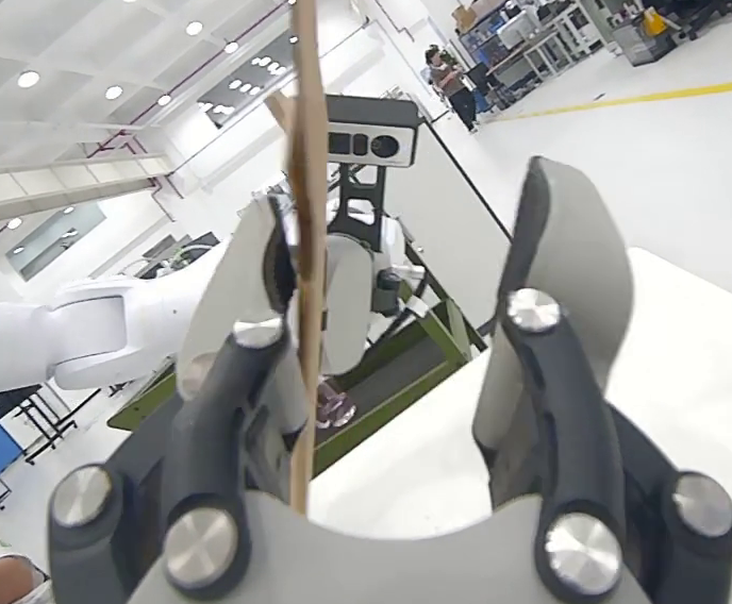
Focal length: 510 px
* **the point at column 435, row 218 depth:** 154 centimeters
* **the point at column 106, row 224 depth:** 630 centimeters
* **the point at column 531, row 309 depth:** 8 centimeters
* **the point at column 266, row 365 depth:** 9 centimeters
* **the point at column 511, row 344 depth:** 8 centimeters
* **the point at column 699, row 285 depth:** 47 centimeters
